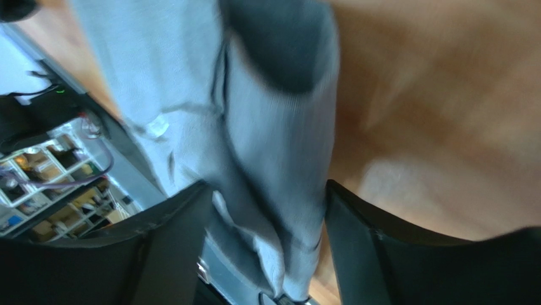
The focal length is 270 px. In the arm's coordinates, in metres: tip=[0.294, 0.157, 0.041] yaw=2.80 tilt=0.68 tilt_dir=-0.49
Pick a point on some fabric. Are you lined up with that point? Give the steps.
Fabric: pixel (220, 68)
Where the gripper would land if lowered straight down: (265, 182)
Offset right in the picture ≈ -0.031 m
Offset up in the picture ≈ 0.056 m
Picture right, in the arm's axes = (cos(yaw), sin(yaw)) = (cos(2.80), sin(2.80)) = (-0.942, 0.335)
Picture up, in the arm's axes = (-sin(yaw), cos(yaw)) = (-0.335, -0.942)
Move = offset right × picture right + offset up × picture up = -0.031 × (-0.942, 0.335) + 0.056 × (-0.335, -0.942) = (0.010, -0.063) m
Target = tip + move = (0.294, 0.157) + (0.010, -0.063) = (0.304, 0.094) m
Length of the move = √(0.010² + (-0.063)²) = 0.064 m
Lined up (within 0.02 m)? 0.064 ≥ 0.02, so no
